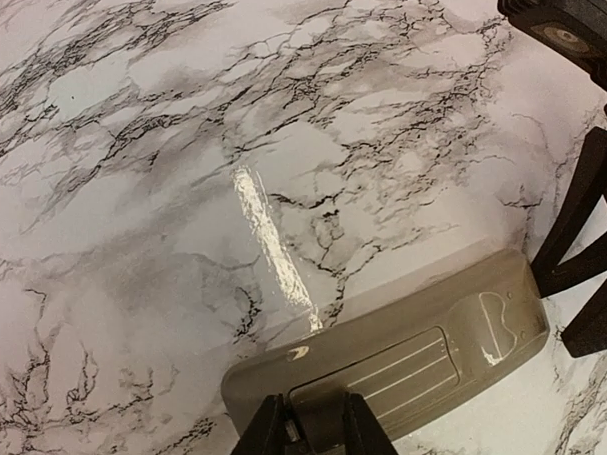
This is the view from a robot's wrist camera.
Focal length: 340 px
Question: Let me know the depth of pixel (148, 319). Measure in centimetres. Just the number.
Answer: 12.4

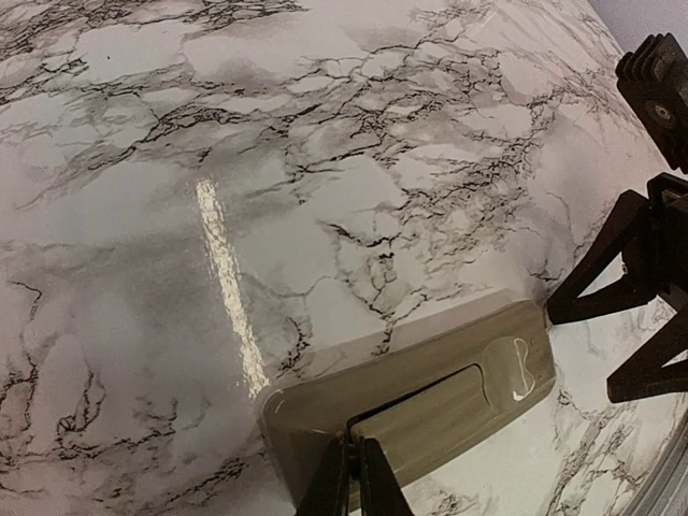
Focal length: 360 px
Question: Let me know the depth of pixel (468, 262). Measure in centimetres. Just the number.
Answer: 16.4

